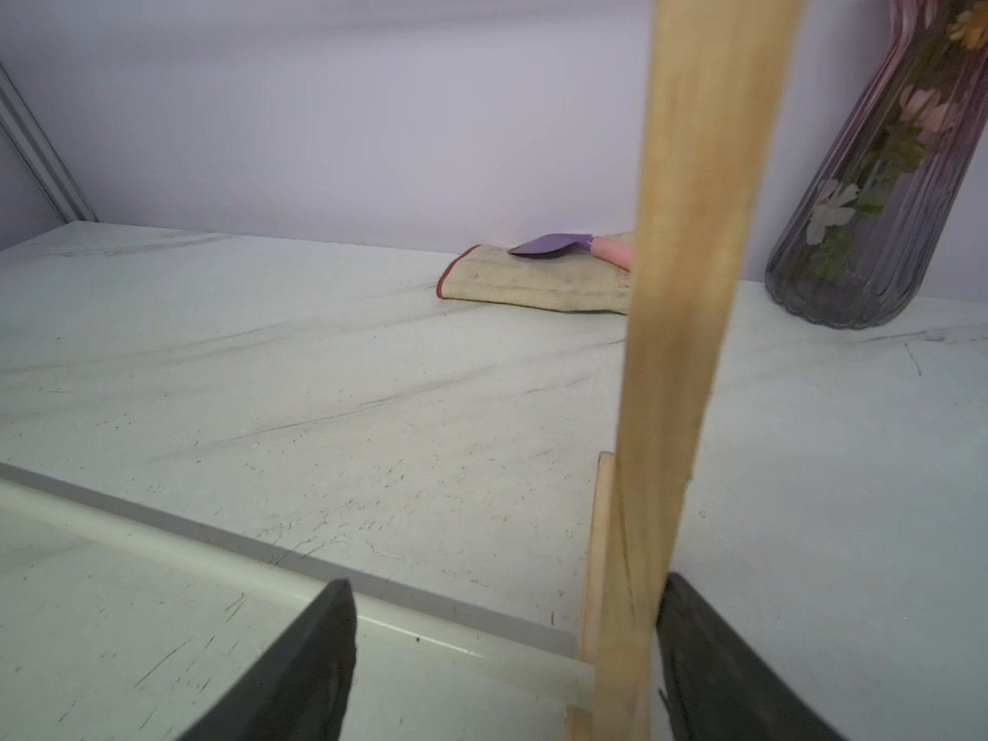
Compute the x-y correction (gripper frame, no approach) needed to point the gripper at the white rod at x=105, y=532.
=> left by 22.1 centimeters, down by 9.5 centimeters
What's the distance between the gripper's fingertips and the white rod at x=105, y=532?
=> 26.2 centimeters
